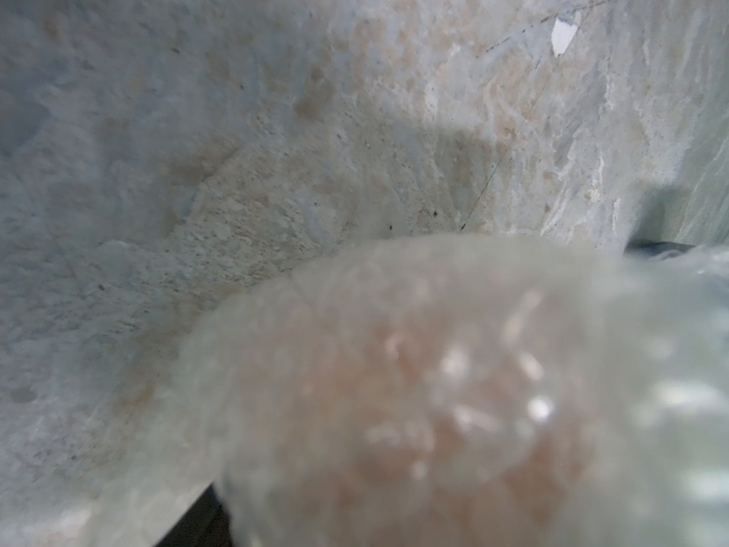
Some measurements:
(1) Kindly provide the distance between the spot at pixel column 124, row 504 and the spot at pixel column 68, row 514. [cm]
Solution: 1.5 cm
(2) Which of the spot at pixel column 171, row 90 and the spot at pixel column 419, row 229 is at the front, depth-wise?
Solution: The spot at pixel column 171, row 90
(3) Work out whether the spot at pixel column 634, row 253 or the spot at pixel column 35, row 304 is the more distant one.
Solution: The spot at pixel column 634, row 253
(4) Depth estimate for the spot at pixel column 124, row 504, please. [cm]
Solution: 10.9 cm
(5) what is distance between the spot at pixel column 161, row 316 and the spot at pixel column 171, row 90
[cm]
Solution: 6.6 cm
